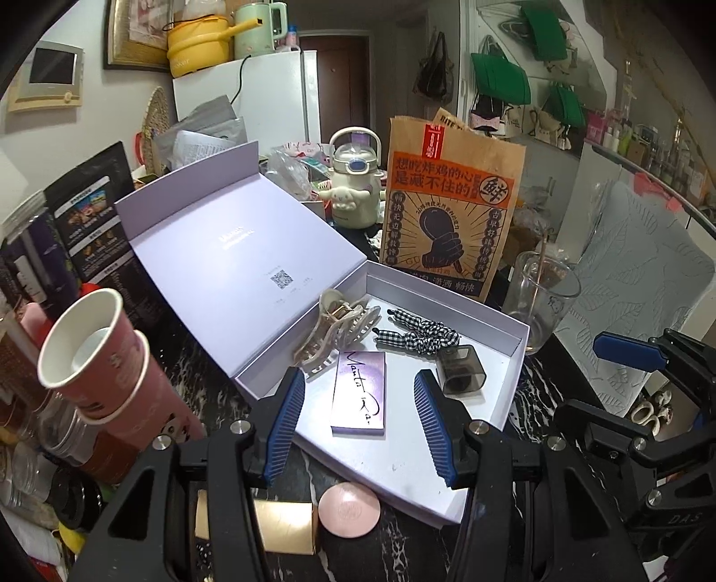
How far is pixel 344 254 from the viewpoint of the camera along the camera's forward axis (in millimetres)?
342

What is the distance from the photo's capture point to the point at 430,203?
0.29m

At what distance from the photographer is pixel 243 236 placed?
30.3 centimetres

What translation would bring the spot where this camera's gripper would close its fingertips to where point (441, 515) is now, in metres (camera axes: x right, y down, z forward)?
(0.058, 0.110, 0.009)

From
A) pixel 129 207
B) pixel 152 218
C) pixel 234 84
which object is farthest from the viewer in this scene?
pixel 234 84

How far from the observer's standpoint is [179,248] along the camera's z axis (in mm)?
264

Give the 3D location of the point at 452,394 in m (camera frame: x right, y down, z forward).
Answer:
(0.100, 0.095, 0.266)

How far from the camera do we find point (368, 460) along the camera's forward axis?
222mm

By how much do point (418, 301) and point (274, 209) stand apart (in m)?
0.23

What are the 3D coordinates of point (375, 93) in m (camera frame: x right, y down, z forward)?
(0.237, -2.735, 2.816)

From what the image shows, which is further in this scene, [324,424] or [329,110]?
[329,110]

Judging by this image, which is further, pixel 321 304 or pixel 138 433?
pixel 321 304

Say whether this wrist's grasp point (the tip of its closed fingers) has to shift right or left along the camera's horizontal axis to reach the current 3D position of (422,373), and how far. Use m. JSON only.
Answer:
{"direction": "right", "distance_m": 0.028}

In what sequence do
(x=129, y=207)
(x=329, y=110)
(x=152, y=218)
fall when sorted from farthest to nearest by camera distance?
1. (x=329, y=110)
2. (x=152, y=218)
3. (x=129, y=207)

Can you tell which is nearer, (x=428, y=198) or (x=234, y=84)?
(x=428, y=198)

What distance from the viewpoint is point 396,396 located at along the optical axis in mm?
271

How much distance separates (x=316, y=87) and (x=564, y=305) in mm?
969

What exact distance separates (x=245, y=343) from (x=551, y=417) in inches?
13.42

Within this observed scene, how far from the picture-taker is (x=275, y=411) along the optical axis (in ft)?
0.28

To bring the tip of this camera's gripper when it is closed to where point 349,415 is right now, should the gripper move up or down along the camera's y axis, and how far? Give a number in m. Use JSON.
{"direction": "down", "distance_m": 0.070}

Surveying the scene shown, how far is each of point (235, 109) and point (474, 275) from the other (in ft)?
2.99

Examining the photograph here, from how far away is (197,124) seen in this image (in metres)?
0.39

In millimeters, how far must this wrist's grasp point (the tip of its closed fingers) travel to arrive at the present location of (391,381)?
166

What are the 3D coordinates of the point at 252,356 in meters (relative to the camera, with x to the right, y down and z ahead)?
(-0.098, 0.050, 0.241)

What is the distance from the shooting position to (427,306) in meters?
0.34

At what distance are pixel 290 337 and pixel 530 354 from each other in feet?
0.96

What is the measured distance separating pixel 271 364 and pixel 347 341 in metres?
0.09
